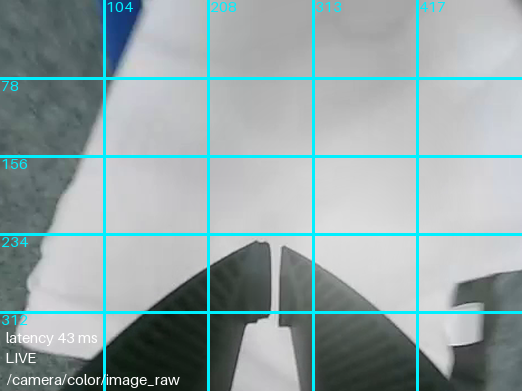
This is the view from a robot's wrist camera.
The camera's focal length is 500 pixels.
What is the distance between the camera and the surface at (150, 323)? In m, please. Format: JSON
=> {"result_m": 0.101}
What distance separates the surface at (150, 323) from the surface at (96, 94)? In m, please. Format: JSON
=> {"result_m": 0.132}
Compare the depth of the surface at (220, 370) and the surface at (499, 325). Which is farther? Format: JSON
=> {"result": "surface at (499, 325)"}
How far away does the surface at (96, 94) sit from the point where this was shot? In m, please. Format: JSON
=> {"result_m": 0.207}
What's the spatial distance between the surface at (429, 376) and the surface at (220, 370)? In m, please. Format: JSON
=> {"result_m": 0.038}
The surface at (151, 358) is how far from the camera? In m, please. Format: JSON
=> {"result_m": 0.093}
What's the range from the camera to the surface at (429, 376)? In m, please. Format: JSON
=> {"result_m": 0.086}
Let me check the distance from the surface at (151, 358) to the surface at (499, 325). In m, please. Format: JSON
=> {"result_m": 0.179}
